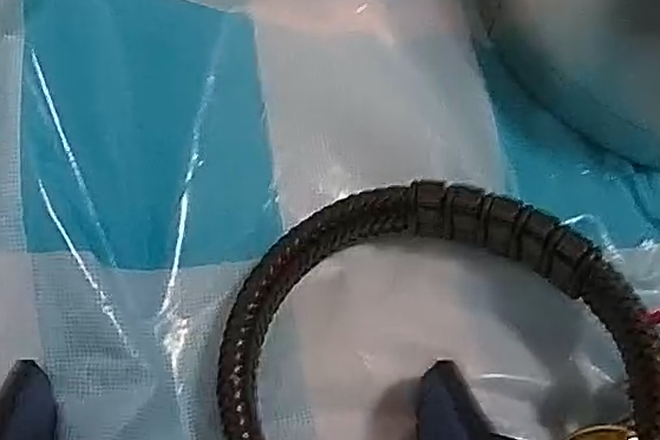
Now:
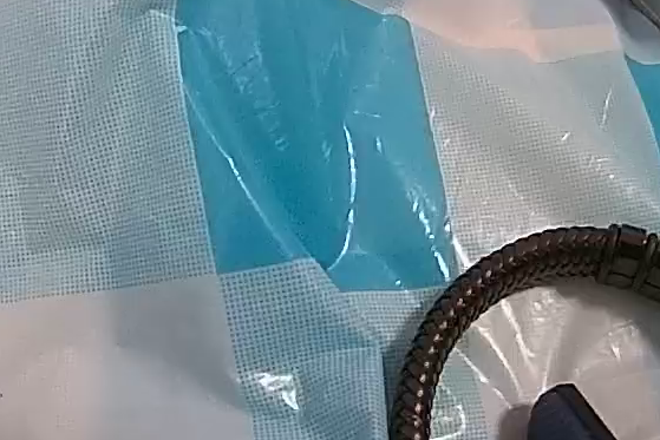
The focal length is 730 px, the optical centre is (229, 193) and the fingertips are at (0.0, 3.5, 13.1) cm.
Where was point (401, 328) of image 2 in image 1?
[225, 297]
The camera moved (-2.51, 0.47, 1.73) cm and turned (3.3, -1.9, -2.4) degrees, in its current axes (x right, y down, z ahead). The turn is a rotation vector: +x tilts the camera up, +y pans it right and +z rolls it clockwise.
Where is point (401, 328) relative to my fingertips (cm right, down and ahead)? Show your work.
Match in image 1: (225, 297)
Lens distortion: small
Corrected for the turn = (225, 297) rotated by (-3.3, 1.9, 2.4) degrees = (244, 341)
Shift in x = 244 - 401 = -157 px
Pixels from centre = 244 - 229 = 15 px
Depth = (focal length × move right - pixels from centre × move ahead) / shift = (730 × (-2.51) - 15 × 1.73) / (-157) = (-1832.3 - 25.95) / (-157) = -1858.25 / (-157) = 11.8 cm
Right of the camera ≈ 2.9 cm
Down from the camera ≈ 2.3 cm
From the fingertips = (right, down, depth) - fingertips = (2.9, 2.3, 11.8) - (0.0, 3.5, 13.1) = (2.9, -1.2, -1.3) cm
Between the fingers? maybe
